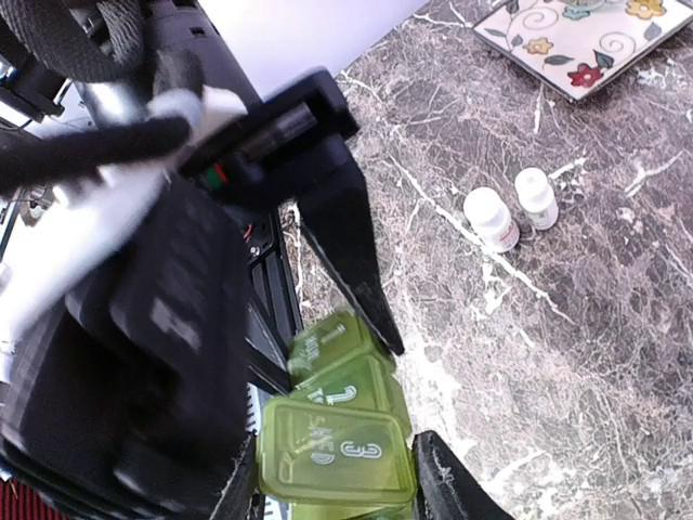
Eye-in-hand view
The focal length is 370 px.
Prompt: The surface at (x=352, y=444) is how far from the camera?
Response: 8.8 centimetres

Prompt: Distance from camera to the surface at (x=515, y=106) minus distance to the surface at (x=543, y=287): what is it?
Response: 7.4 centimetres

Prompt: Farther one, the surface at (x=255, y=129) or the surface at (x=629, y=82)?
Response: The surface at (x=629, y=82)

Prompt: Let me know the depth of the surface at (x=466, y=82).
Response: 39.2 centimetres

Prompt: Estimate how far from the lens the surface at (x=505, y=15) is.
Response: 36.8 centimetres

